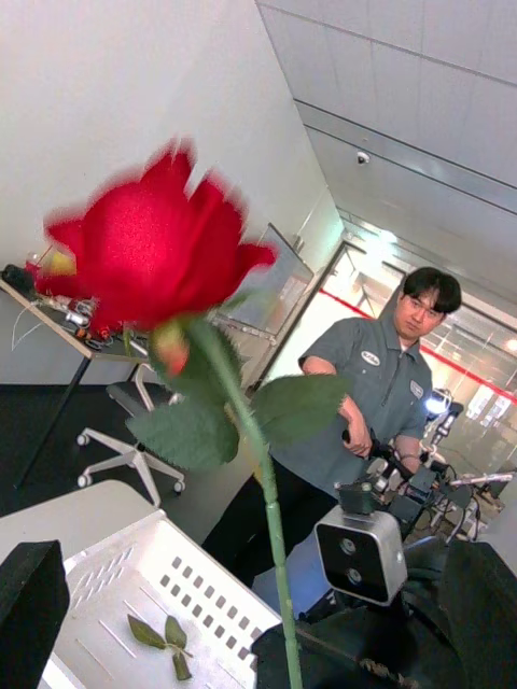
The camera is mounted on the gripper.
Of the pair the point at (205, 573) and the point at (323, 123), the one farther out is the point at (323, 123).
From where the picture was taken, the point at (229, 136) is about 9.8 feet away.
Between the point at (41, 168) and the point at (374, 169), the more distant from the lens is the point at (374, 169).
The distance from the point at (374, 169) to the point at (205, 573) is 12.5 feet.
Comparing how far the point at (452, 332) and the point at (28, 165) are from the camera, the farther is the point at (452, 332).
